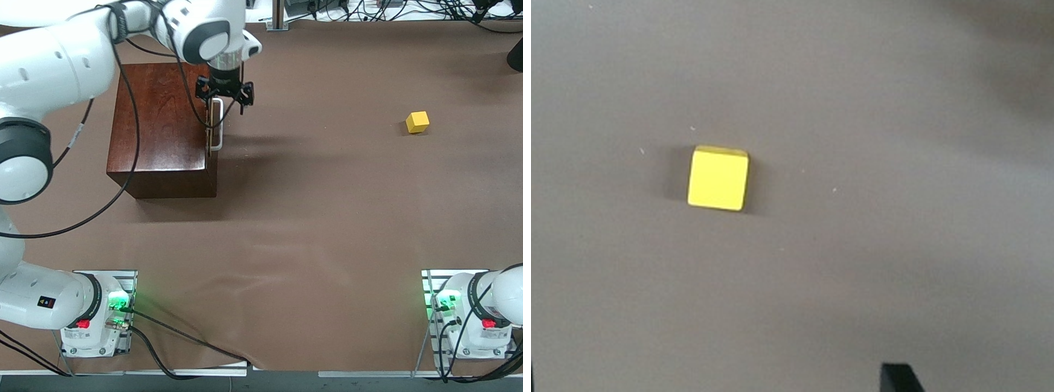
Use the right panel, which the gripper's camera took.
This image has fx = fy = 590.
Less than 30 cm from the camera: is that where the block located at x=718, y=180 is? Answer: no
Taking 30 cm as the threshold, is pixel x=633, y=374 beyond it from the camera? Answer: yes
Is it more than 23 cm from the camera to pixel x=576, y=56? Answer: yes
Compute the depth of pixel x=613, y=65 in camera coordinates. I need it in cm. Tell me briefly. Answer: Somewhere near 54.8 cm.
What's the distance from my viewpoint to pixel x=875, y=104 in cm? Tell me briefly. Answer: 57.6 cm.
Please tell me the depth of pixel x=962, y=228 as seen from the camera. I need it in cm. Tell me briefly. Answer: Close to 60.8 cm.
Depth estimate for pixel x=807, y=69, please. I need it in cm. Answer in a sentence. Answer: The depth is 56.4 cm.
